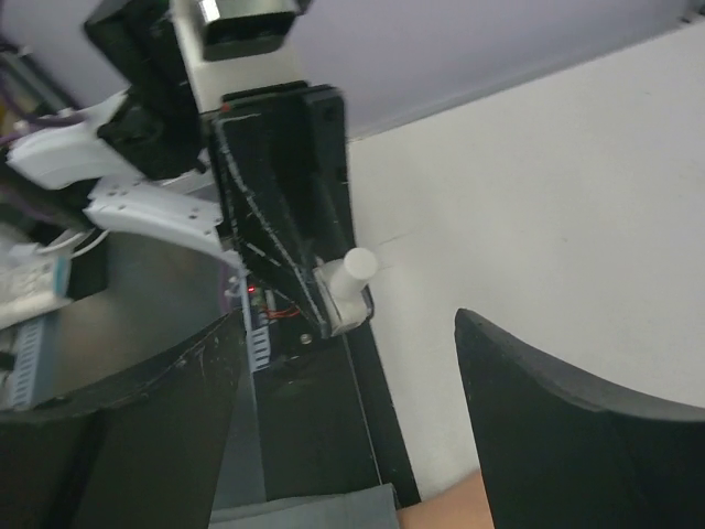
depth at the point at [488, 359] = 11.2 centimeters.
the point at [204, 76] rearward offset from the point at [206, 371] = 10.4 centimeters.
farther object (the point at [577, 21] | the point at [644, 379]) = The point at [577, 21].
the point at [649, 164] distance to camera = 57.8 centimeters.
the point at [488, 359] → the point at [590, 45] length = 79.5 centimeters.
